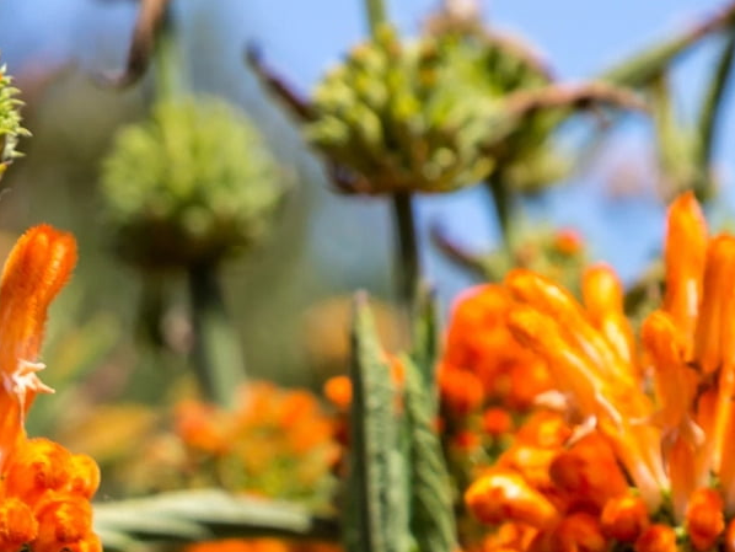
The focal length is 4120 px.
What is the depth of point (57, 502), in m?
0.579
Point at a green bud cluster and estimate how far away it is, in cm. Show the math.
Location: (427, 114)
Edge pixels: (304, 121), (541, 114)
Size in the image = √((541 − 304)² + (121 − 114)²) = 237 px
Actual size ≈ 4.6 cm
Depth = focal length × actual size / size in the image = 4120 × 4.6 / 237 = 80.0 cm
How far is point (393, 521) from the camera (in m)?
0.740
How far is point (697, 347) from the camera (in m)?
0.667
